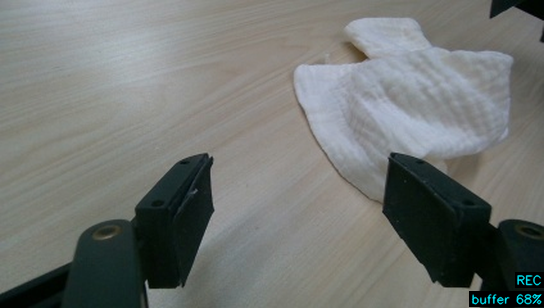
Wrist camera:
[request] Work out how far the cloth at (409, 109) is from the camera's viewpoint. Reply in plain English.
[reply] Looking through the camera, the cloth at (409, 109) is about 17.4 centimetres away.
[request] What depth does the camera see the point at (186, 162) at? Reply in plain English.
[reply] In camera coordinates, the point at (186, 162) has a depth of 9.2 centimetres.
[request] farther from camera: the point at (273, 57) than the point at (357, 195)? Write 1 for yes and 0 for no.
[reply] 1
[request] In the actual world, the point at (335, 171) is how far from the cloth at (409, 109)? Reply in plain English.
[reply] The direct distance between the point at (335, 171) and the cloth at (409, 109) works out to 6.1 centimetres.
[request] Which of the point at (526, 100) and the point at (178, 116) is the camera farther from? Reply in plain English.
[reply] Of the point at (526, 100) and the point at (178, 116), the one with the larger depth is the point at (526, 100).
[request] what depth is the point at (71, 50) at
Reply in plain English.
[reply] The point at (71, 50) is at a depth of 19.0 centimetres.
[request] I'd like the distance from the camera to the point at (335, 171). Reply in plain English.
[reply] The distance between the lens and the point at (335, 171) is 17.2 centimetres.
